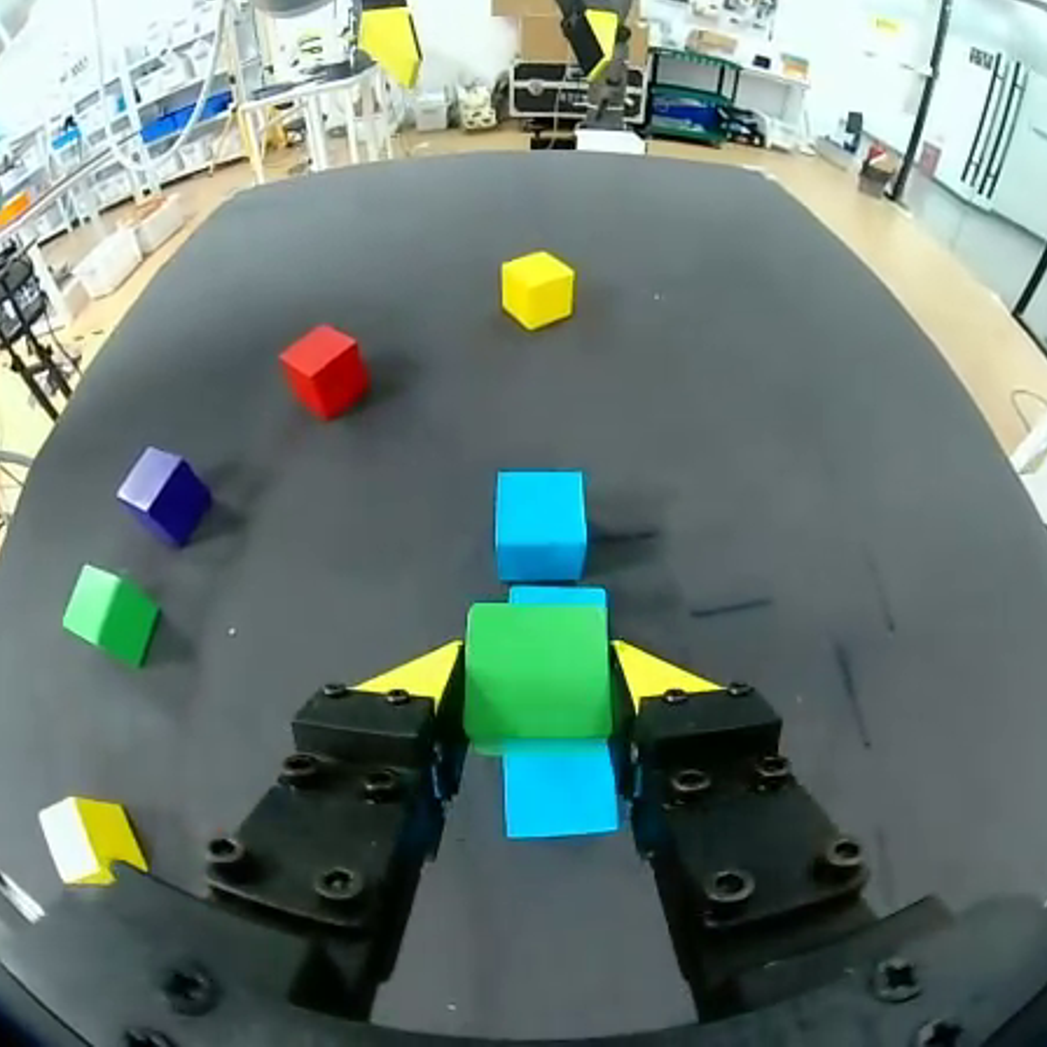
Which direction, left or right in the image, do you nudge the purple cube near (162, 487) to move it nearer the yellow cube near (536, 281)?
=> Right
When handing tools across in bottom-to-top image order, which of the green cube near (531, 660) or the yellow cube near (536, 281) passes over first?
=> The green cube
If a laser pointer held at the red cube near (323, 368) put its dot on the yellow cube near (536, 281), in which direction across the image was it shining, right or left?
=> Right
Which side of the purple cube near (162, 487) is the red cube near (323, 368) not on, right or left?
=> Left
In a camera frame with z pointing forward, is the z-offset from the green cube near (531, 660) to the yellow cube near (536, 281) negative or positive?
=> Positive
If the lens is focused on the green cube near (531, 660), should I tell the photographer to turn the focus nearer or farther to sharpen the yellow cube near (536, 281)?
=> Farther
